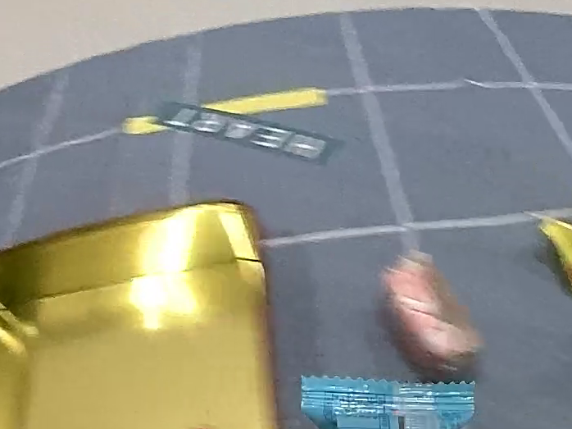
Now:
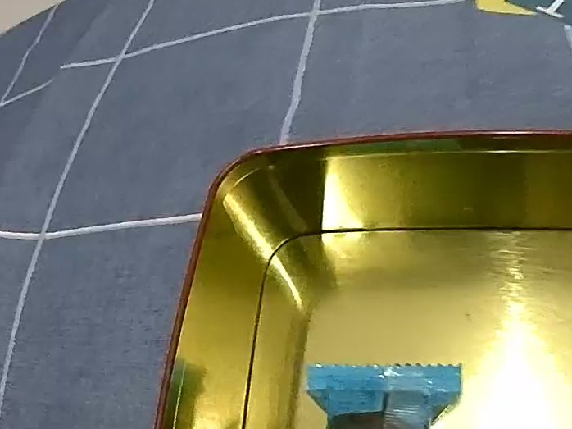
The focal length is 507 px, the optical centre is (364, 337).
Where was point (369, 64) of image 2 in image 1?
[56, 189]
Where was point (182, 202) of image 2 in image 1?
out of view
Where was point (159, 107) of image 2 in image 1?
out of view
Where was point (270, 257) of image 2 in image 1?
out of view
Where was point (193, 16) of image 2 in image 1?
out of view
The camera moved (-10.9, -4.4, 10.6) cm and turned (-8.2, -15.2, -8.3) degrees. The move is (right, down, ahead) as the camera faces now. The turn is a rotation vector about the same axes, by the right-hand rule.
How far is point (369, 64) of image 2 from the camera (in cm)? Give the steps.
Same point in image 1: (56, 189)
Lens distortion: too large to triangulate
Depth by eye ≈ 19.8 cm
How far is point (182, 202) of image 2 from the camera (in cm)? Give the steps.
Same point in image 1: out of view, so can't triangulate
Depth by eye ≈ 19.1 cm
